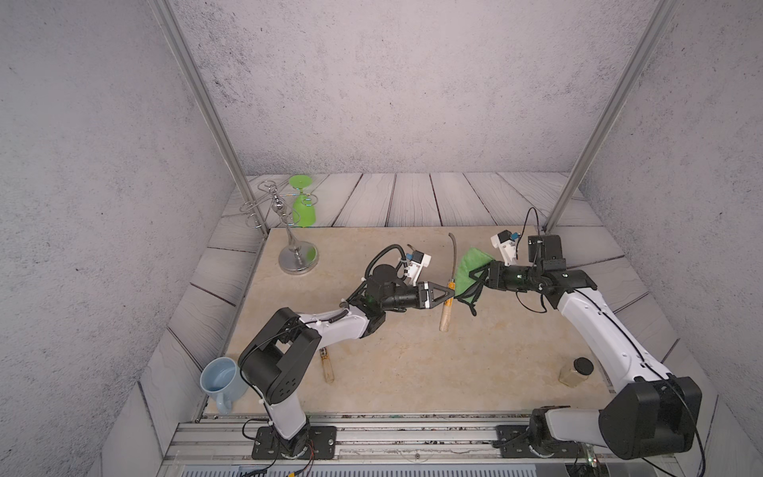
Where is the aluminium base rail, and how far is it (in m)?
(449, 438), 0.759 m
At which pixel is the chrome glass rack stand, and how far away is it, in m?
(300, 258), 1.135 m
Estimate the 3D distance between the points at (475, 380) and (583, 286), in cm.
43.3
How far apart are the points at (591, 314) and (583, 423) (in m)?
0.203
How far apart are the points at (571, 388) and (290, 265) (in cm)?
97.5
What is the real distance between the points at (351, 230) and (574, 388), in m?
0.918
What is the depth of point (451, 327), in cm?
95.4
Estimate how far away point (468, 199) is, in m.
1.172
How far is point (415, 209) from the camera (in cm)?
120.6
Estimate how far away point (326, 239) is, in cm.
120.9
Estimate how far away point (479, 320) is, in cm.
96.8
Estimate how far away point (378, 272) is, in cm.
68.5
